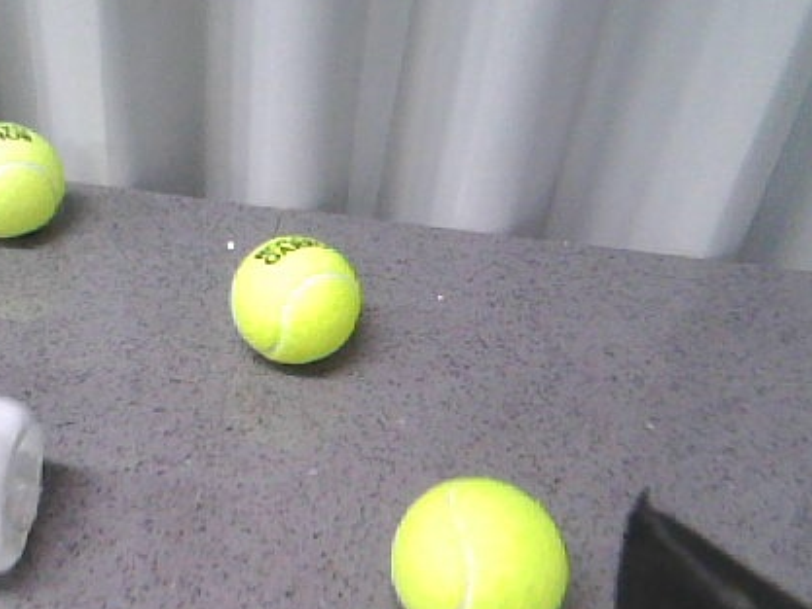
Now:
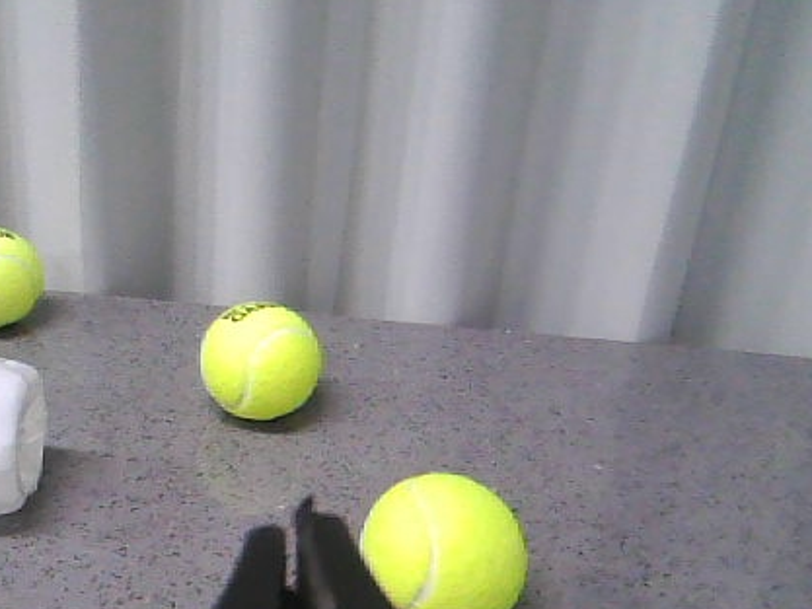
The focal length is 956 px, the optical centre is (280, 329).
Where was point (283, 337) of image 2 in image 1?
[320, 283]
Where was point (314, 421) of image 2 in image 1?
[351, 361]
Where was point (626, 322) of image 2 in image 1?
[696, 234]
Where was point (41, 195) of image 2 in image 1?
[62, 81]
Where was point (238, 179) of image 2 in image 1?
[277, 72]
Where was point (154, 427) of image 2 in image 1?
[183, 367]
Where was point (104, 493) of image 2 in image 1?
[129, 452]
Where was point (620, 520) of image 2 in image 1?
[668, 495]
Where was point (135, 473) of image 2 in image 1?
[161, 427]
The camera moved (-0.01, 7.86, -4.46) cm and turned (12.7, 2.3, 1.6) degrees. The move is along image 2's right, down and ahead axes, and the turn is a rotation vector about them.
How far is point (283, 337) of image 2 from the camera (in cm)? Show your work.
Same point in image 1: (320, 283)
Lens distortion: small
Corrected for the turn = (320, 283) rotated by (-12.7, -2.3, -1.6) degrees = (283, 496)
Parallax in y = 496 - 337 = 159 px
Pixels from centre = 496 - 329 = 167 px
Depth = (focal length * move down - pixels from centre * move ahead) / parallax = (956 * 7.86 - 167 * (-4.46)) / 159 = (7514.16 - (-744.82)) / 159 = 8258.98 / 159 = 51.9 cm
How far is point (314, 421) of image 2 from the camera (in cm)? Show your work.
Same point in image 1: (351, 361)
Lens distortion: small
Corrected for the turn = (351, 361) rotated by (-12.7, -2.3, -1.6) degrees = (318, 576)
Parallax in y = 576 - 421 = 155 px
Pixels from centre = 576 - 329 = 247 px
Depth = (focal length * move down - pixels from centre * move ahead) / parallax = (956 * 7.86 - 247 * (-4.46)) / 155 = (7514.16 - (-1101.62)) / 155 = 8615.78 / 155 = 55.6 cm
